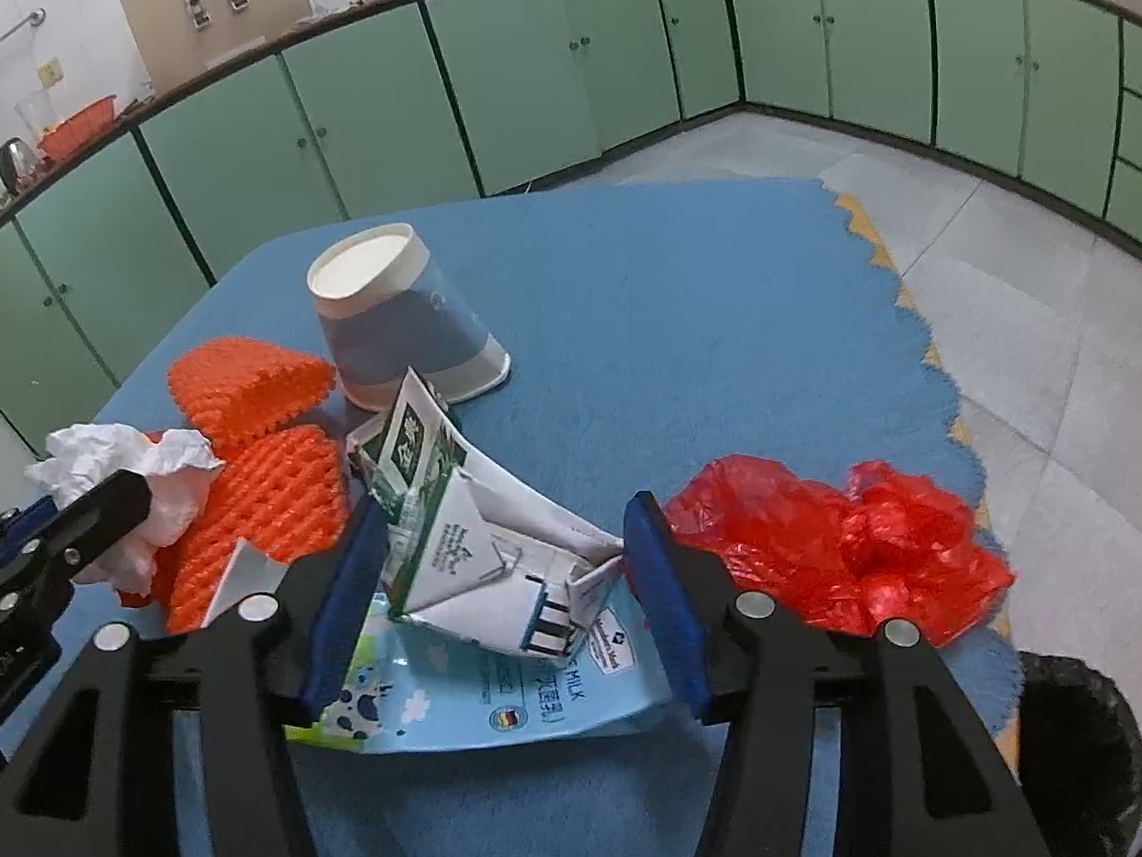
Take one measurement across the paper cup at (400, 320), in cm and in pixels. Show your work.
Physical size ≈ 6.0 cm
Opposite edges: (327, 345), (462, 300)
Size in the image = √((462 − 327)² + (345 − 300)²) = 142 px
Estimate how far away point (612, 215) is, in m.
0.333
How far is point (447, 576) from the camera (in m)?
0.103
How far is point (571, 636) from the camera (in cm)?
10.6
